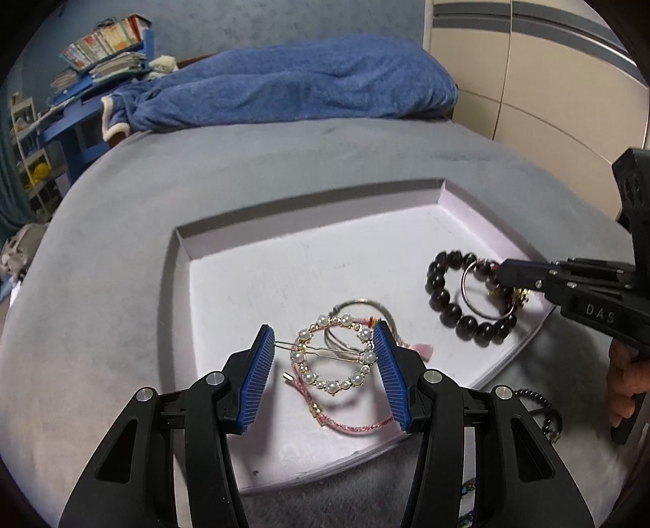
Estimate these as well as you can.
[request] How far would I have to move to get from the pearl hair clip at (333, 358) to the bed at (121, 243) in a straight line?
[reply] 26.9 cm
[request] I need to know which of the pearl hair clip at (333, 358) and the bed at (121, 243) is farther from the camera.
[reply] The bed
[request] From where this photo was taken, how far away is the white tray at (260, 260)?
[reply] 20.1 cm
